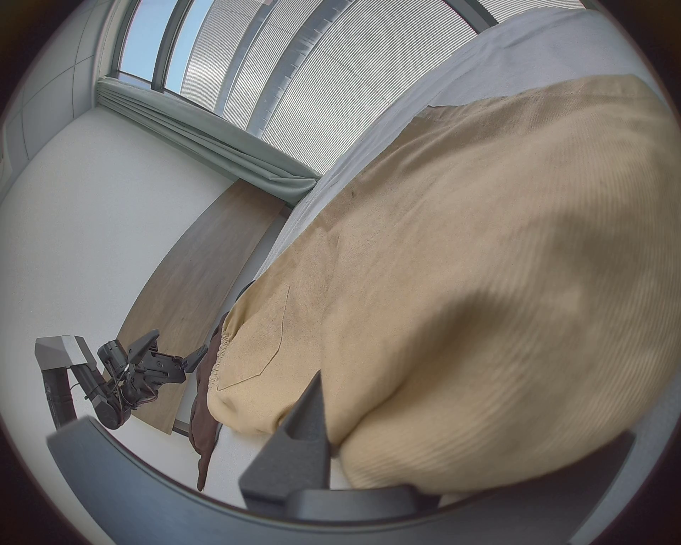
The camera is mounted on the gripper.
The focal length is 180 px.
how far is the spot at pixel (x=252, y=176) from the spot at pixel (x=308, y=134) in real life
I need it in cm. Return JSON. -> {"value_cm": 43.9}
Tell me the distance from the camera to the spot at pixel (x=303, y=289). I need it in cm. Return JSON. -> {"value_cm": 19.9}
Where along the depth axis is the spot at pixel (x=252, y=176), counting from the camera (cm)? Return JSON. -> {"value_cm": 102.8}
The spot at pixel (x=261, y=253) from the spot at pixel (x=303, y=289), distance (cm)? Return JSON. -> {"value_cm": 94.6}
Which sits further from the lens, the spot at pixel (x=234, y=376) or the spot at pixel (x=365, y=240)? Return JSON. -> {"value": "spot at pixel (x=234, y=376)"}
